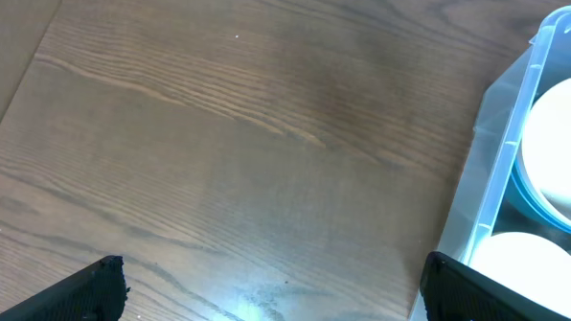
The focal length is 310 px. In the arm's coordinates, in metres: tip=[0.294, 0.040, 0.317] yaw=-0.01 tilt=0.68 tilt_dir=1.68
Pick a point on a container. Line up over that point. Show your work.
Container: pixel (539, 69)
Where the gripper would land: (288, 239)
Error right in the picture ≈ 0.232 m
Error up in the picture ≈ 0.154 m
Picture right, in the arm's axes = (cos(yaw), sin(yaw)) = (cos(-0.01), sin(-0.01)) = (1.000, -0.010)
Picture up, in the arm's axes = (-sin(yaw), cos(yaw)) = (0.010, 1.000)
Move = error right × picture right + error up × picture up = 0.232 × (1.000, -0.010) + 0.154 × (0.010, 1.000) = (0.234, 0.152) m
New position = tip + move = (0.294, 0.040) + (0.234, 0.152) = (0.528, 0.192) m
Distance to move = √(0.234² + 0.152²) = 0.279 m
Lined up already (within 0.02 m)? 0.279 ≥ 0.02, so no
